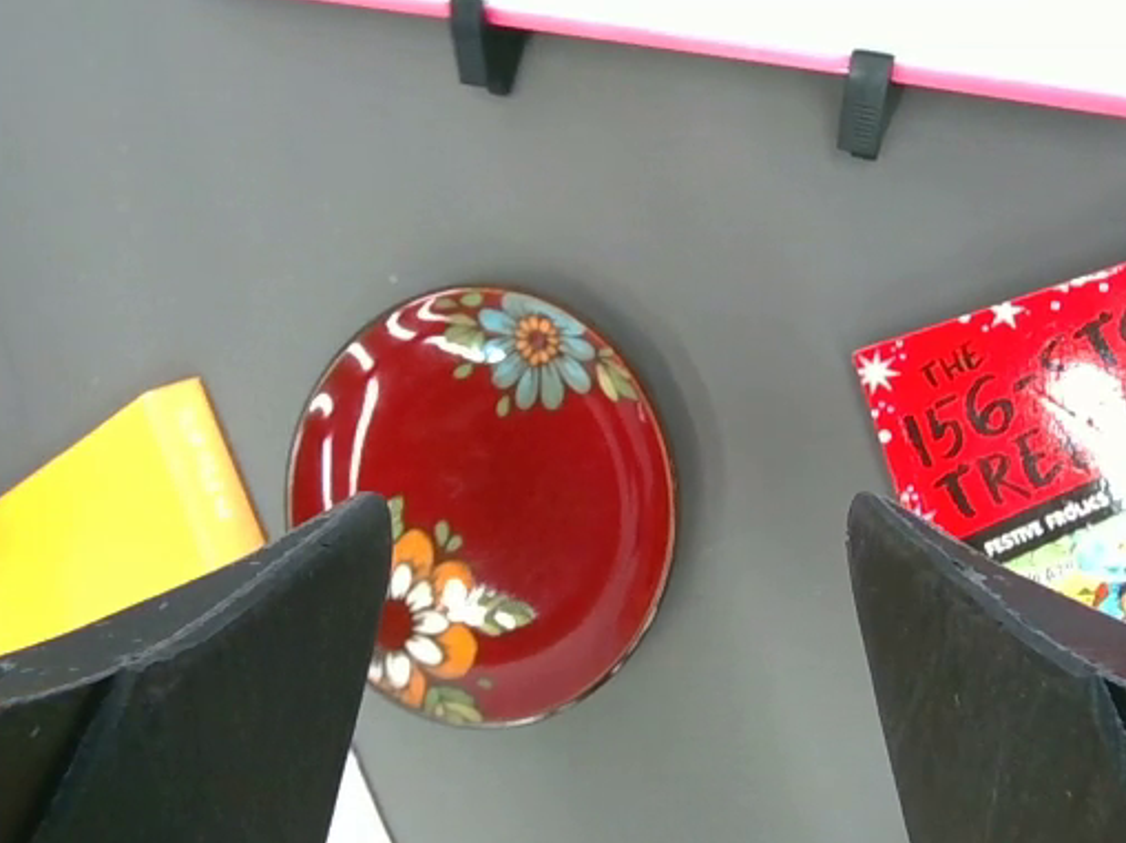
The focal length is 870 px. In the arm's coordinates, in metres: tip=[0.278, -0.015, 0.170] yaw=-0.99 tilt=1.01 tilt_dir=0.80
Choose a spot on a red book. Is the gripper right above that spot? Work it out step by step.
Red book: pixel (1122, 430)
Going straight down, the gripper lands at: (772, 497)
Gap right in the picture ≈ 0.104 m
Gap up in the picture ≈ 0.020 m
Picture right, in the arm's axes = (cos(yaw), sin(yaw)) = (cos(-0.99), sin(-0.99)) = (0.549, -0.836)
Picture up, in the arm's axes = (-sin(yaw), cos(yaw)) = (0.836, 0.549)
Move = gap right · picture right + gap up · picture up = 0.104 · (0.549, -0.836) + 0.020 · (0.836, 0.549) = (0.074, -0.076) m
New position = tip + move = (0.278, -0.015) + (0.074, -0.076) = (0.352, -0.091) m
Length of the move = √(0.074² + (-0.076)²) = 0.106 m
Lined up (within 0.02 m)? 0.106 ≥ 0.02, so no
